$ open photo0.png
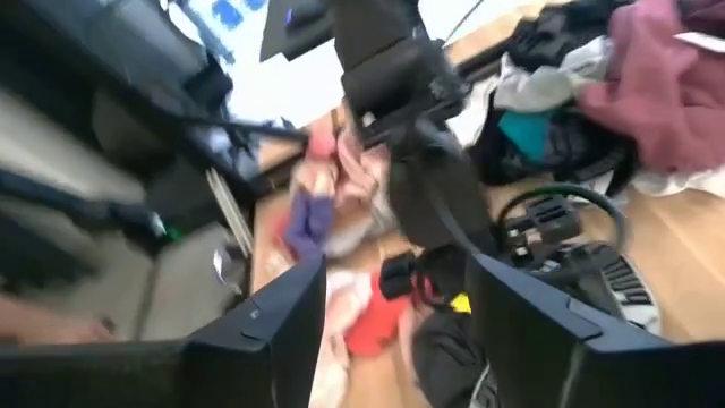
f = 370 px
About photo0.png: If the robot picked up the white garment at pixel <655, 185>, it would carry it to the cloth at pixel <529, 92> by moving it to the left in the frame.
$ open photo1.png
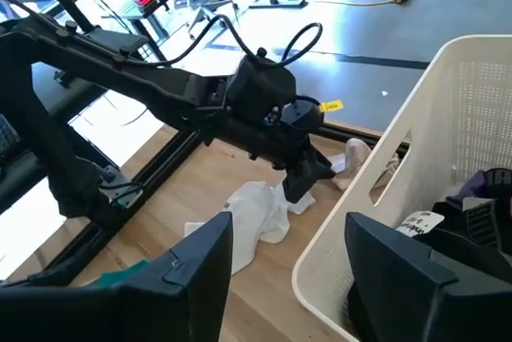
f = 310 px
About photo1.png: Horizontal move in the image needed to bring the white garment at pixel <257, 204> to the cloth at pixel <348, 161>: right.
